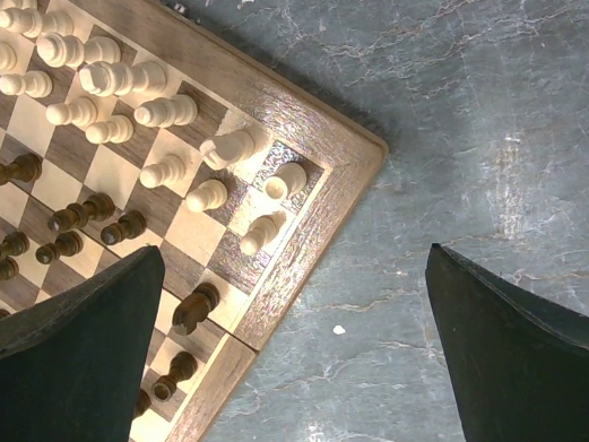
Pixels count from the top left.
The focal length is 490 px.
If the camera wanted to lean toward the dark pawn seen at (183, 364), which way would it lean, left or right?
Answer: Left.
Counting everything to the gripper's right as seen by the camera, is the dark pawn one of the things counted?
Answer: No.
